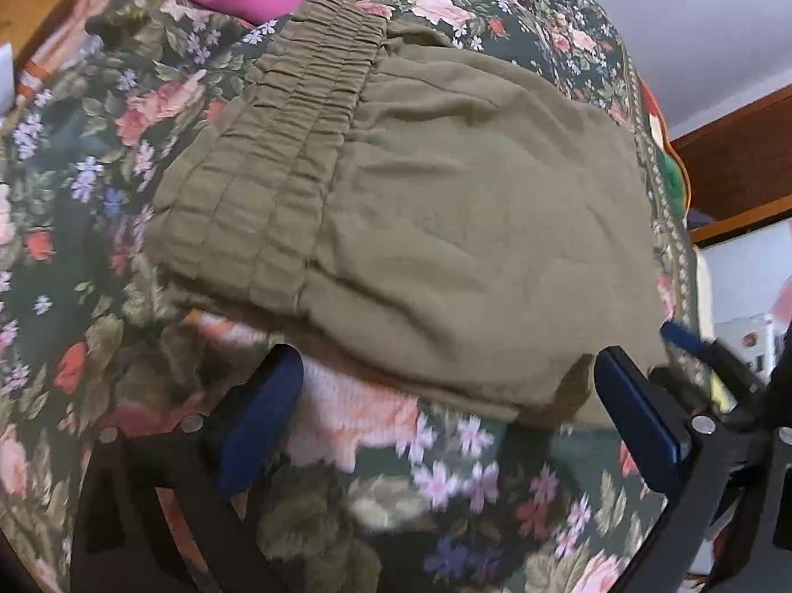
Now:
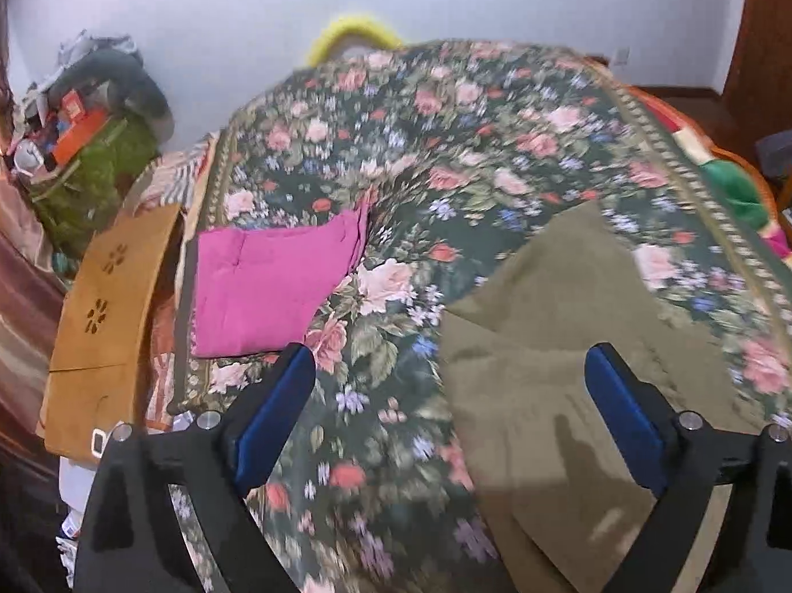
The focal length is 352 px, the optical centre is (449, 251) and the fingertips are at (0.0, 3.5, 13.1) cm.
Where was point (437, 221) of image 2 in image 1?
[497, 7]
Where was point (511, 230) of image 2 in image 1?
[543, 58]
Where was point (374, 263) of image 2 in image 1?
out of view
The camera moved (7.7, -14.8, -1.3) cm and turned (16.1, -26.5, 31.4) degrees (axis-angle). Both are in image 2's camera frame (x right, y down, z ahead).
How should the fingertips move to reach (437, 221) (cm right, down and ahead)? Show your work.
In image 1: (497, 7)
Lens distortion: too large to triangulate
Estimated depth ≈ 31.3 cm
Right of the camera = (x − centre x) × depth / focal length = (437 − 449) × 31.3 / 352 = -1.1 cm
Down from the camera = (y − centre y) × depth / focal length = (221 − 251) × 31.3 / 352 = -2.7 cm
Offset = (right, down, depth) − fingertips = (-1.1, -2.7, 31.3) − (0.0, 3.5, 13.1) = (-1.1, -6.2, 18.2) cm
Between the fingers? no
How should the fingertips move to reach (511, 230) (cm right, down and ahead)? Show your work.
In image 1: (543, 58)
Lens distortion: too large to triangulate
Estimated depth ≈ 31.0 cm
Right of the camera = (x − centre x) × depth / focal length = (511 − 449) × 31.0 / 352 = 5.5 cm
Down from the camera = (y − centre y) × depth / focal length = (230 − 251) × 31.0 / 352 = -1.8 cm
Offset = (right, down, depth) − fingertips = (5.5, -1.8, 31.0) − (0.0, 3.5, 13.1) = (5.5, -5.3, 17.9) cm
Between the fingers? no
